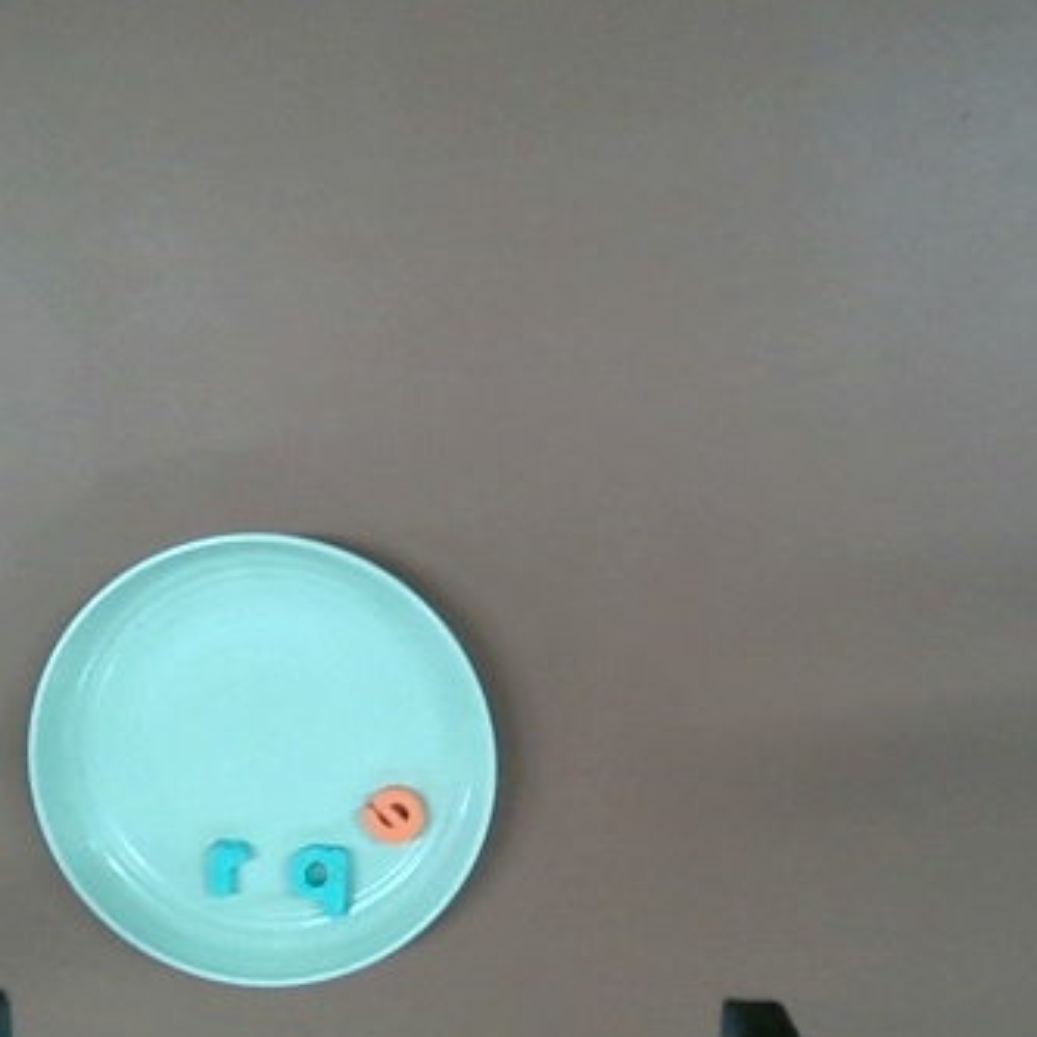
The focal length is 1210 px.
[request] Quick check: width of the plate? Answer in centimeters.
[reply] 19.8
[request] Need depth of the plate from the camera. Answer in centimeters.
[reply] 52.9
